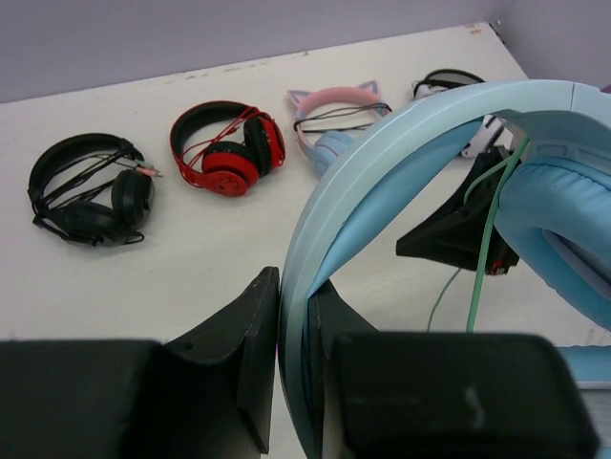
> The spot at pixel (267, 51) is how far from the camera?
about 720mm
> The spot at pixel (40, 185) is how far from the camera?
about 536mm
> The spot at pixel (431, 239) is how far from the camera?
about 346mm
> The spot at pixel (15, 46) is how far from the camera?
about 559mm
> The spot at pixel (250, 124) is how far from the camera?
about 563mm
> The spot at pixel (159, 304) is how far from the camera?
about 521mm
